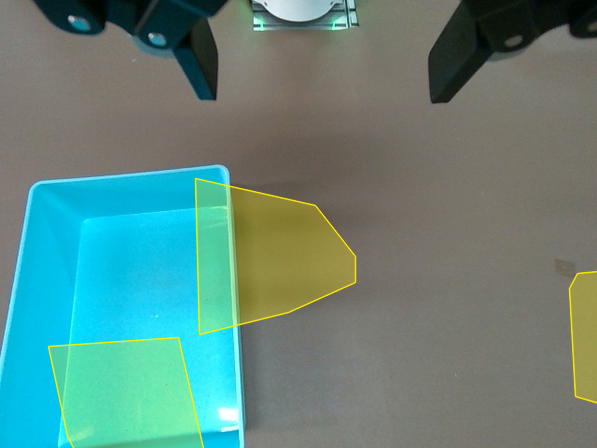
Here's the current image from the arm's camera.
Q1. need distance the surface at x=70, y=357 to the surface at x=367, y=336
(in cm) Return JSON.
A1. {"answer_cm": 38.8}

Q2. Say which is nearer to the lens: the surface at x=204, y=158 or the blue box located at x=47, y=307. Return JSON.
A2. {"answer": "blue box located at x=47, y=307"}

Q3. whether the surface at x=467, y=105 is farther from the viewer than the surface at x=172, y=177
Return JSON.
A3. {"answer": true}

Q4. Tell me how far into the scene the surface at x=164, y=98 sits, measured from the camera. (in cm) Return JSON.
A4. {"answer_cm": 60.6}

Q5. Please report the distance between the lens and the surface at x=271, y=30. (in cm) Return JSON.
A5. {"answer_cm": 66.1}

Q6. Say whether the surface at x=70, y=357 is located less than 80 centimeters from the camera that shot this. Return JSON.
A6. {"answer": true}

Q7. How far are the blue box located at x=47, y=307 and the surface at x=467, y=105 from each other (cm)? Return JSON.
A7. {"answer_cm": 68.9}

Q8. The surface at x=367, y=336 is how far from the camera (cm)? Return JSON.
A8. {"answer_cm": 48.0}

